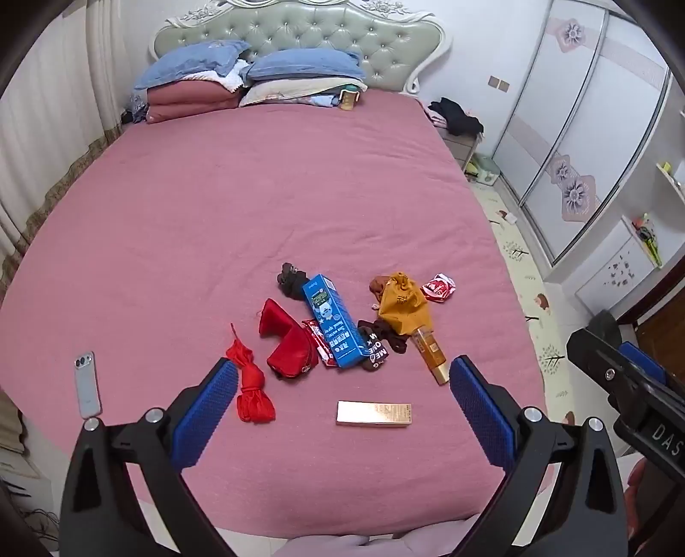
The camera is separated from the spot at pixel (x=436, y=214) by 73.0 centimeters.
The distance between the camera and the spot at pixel (x=477, y=452) comes out to 37.7 centimeters.
The offset in depth of the spot at pixel (x=278, y=295) relative to the spot at pixel (x=224, y=422) is 14.8 centimeters.
Depth-wise, the spot at pixel (x=560, y=345) exceeds the spot at pixel (x=295, y=212) by 46.2 centimeters.
